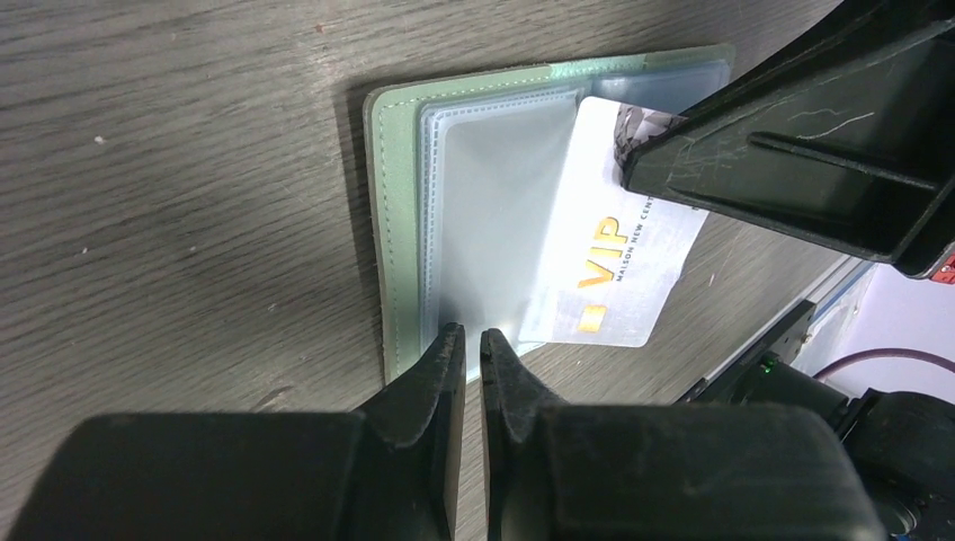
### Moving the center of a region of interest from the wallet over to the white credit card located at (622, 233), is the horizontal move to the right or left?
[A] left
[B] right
[B] right

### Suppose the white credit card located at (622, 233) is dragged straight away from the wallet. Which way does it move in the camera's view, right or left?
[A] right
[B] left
[A] right

